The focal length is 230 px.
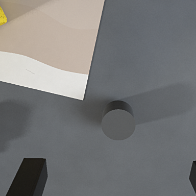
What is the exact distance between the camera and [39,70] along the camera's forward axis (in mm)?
207

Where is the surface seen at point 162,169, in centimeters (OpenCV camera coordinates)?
(6.6, 7.3, 23.3)

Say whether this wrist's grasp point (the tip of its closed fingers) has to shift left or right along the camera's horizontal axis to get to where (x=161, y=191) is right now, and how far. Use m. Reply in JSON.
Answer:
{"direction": "right", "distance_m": 0.056}

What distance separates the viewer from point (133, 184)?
0.791ft

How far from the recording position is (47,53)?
0.202 metres

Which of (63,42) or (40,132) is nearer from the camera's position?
(63,42)

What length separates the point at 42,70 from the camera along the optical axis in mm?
207

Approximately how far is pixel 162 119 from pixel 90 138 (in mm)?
73

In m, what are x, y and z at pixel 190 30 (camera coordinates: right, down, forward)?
(0.077, -0.056, 0.187)

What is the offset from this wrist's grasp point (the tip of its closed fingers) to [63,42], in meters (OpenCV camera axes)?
(-0.042, -0.085, 0.075)

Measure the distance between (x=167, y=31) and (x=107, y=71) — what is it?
0.061m

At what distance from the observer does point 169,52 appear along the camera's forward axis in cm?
19.4

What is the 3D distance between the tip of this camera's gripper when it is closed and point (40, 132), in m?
0.127

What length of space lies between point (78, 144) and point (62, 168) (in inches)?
1.33

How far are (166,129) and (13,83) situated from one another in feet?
0.495

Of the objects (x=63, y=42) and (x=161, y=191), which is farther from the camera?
(x=161, y=191)

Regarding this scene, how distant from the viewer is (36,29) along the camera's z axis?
0.641 feet

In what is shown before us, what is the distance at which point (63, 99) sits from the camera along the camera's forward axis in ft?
0.707

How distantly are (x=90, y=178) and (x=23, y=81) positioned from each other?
0.122 meters

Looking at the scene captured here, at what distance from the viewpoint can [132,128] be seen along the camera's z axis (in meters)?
0.196

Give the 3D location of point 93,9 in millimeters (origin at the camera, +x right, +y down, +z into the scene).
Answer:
(-4, -73, 187)

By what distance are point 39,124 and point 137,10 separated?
0.455ft

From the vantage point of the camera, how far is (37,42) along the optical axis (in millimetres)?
199
